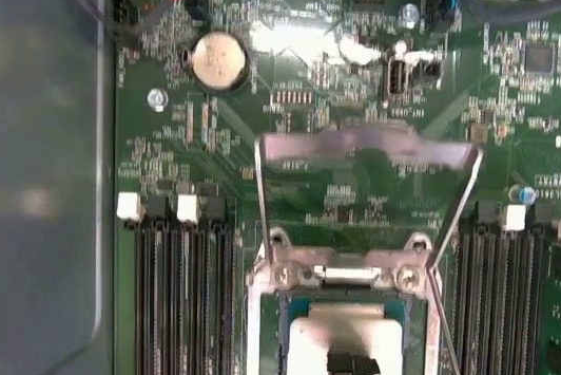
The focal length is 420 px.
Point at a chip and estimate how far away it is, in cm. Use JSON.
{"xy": [537, 54], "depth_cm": 16.3}
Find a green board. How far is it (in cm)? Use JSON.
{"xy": [504, 94], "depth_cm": 16.4}
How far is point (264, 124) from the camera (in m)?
0.162
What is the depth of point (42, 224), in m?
0.125
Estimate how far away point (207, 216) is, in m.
0.153
